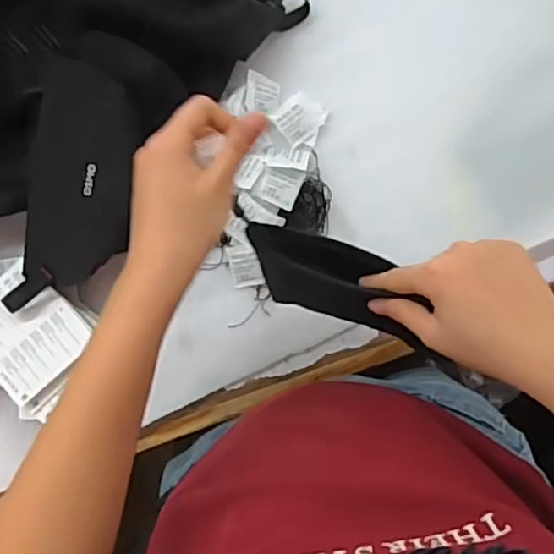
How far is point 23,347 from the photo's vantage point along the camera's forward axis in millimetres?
574

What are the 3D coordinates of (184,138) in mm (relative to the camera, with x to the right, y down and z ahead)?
(-56, -87, 389)

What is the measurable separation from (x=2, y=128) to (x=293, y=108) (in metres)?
0.253

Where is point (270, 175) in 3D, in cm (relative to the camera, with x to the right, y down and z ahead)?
(-0.5, -9.5, 57.4)

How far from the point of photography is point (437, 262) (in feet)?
1.211

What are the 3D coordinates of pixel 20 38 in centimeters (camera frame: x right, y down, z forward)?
(-21.3, -20.1, 53.4)

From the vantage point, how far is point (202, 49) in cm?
55.8

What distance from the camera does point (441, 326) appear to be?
1.209 ft

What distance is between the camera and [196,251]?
38.6cm

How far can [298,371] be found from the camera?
592mm

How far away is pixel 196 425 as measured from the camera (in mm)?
593

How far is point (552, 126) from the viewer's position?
58.5 centimetres

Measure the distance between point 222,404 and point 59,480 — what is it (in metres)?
0.258

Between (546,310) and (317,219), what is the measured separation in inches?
10.68

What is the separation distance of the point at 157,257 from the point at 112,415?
0.316 ft

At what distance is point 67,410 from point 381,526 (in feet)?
0.615

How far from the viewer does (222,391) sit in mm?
595
